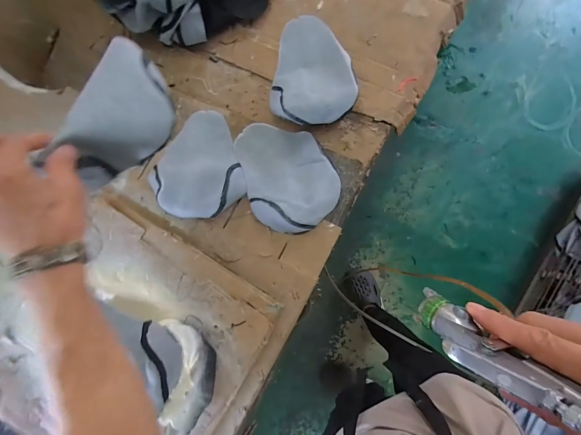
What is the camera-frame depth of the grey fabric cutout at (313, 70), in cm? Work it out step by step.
Edges: (313, 15), (313, 124)
Actual size across the line of sight ~ 25.5 cm
Apparent size = 124 - 15 = 109 px
Focal length ~ 290 px
Distance = focal length * actual size / apparent size = 290 * 25.5 / 109 = 67.8 cm
